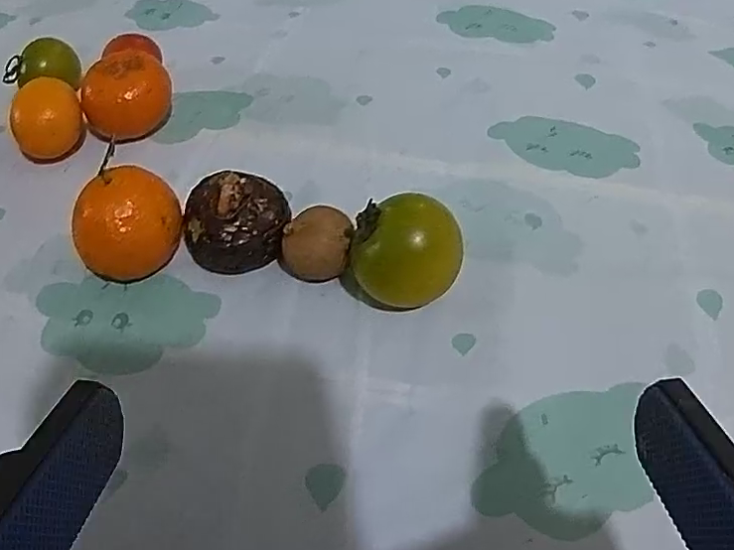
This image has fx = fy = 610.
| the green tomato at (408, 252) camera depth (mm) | 183 |
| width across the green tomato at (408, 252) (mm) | 35 |
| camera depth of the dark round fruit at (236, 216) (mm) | 201 |
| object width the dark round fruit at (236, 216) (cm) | 3.6 |
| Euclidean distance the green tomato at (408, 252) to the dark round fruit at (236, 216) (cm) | 6.0 |
